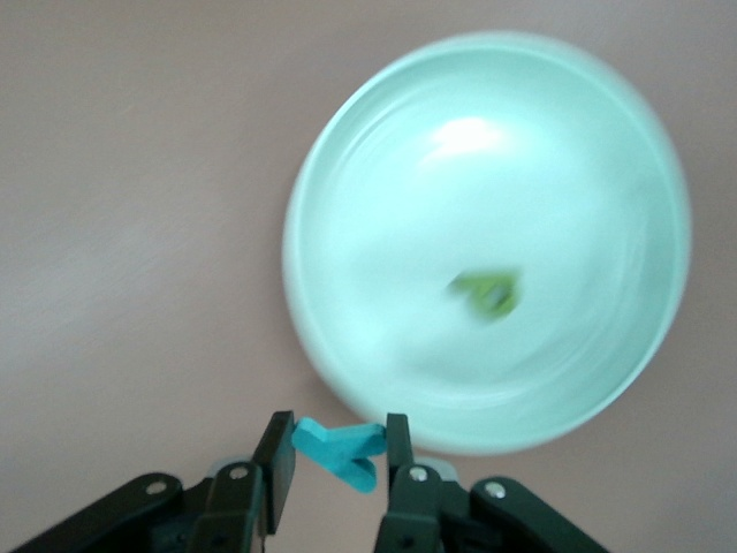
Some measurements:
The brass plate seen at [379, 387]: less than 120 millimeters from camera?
brass plate not found
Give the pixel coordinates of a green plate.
[381, 173]
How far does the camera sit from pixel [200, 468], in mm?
233 millimeters
